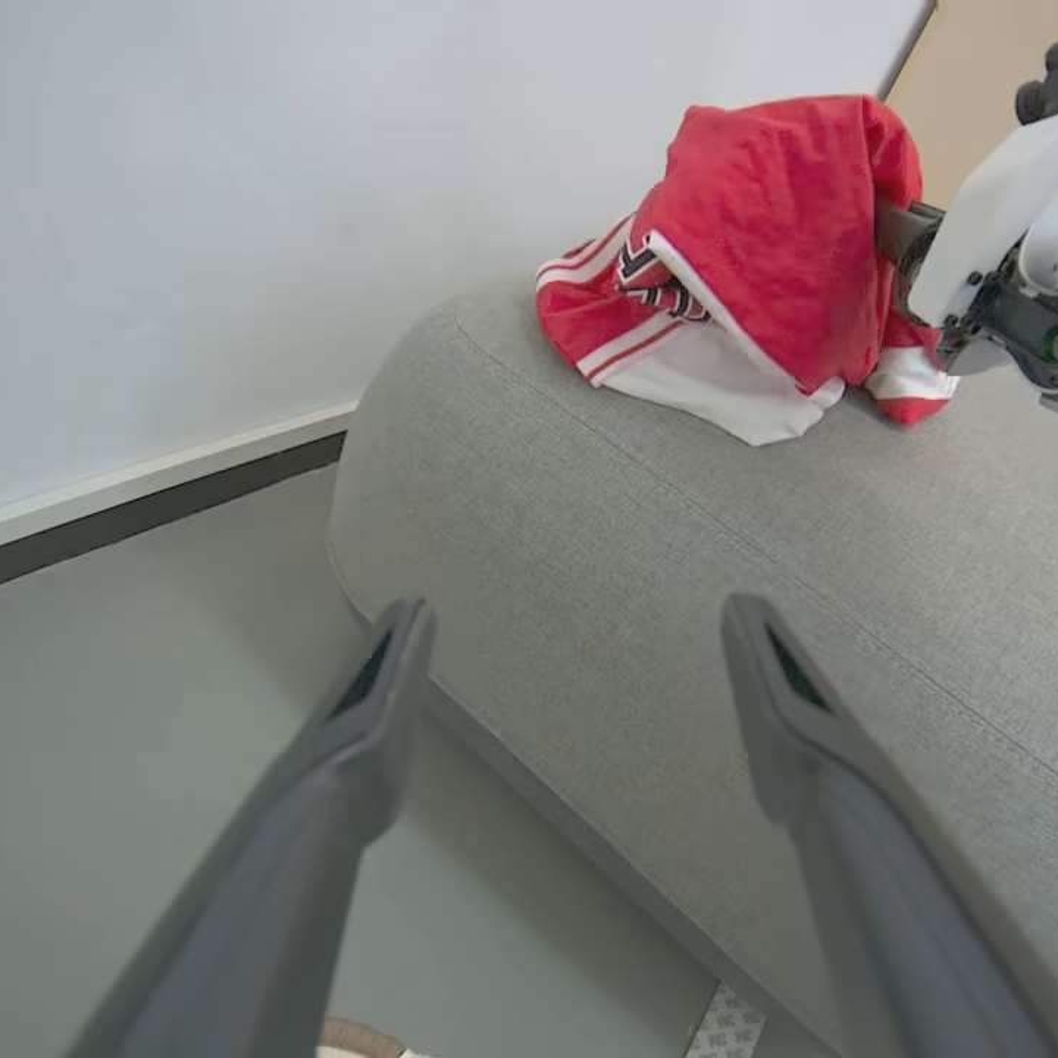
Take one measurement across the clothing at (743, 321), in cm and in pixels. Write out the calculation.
Real span: about 17.8 cm
Edges: (712, 106), (761, 445)
Span in the image = sqrt((761 - 712)^2 + (445 - 106)^2) = 343 px
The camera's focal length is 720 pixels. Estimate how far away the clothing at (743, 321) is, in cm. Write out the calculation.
Distance = focal length * real span / span in the image = 720 * 17.8 / 343 = 37.4 cm
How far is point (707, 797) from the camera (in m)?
0.395
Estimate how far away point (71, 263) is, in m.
0.456
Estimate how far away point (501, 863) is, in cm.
53.9
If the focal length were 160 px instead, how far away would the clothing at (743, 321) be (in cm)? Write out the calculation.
Distance = focal length * real span / span in the image = 160 * 17.8 / 343 = 8.3 cm
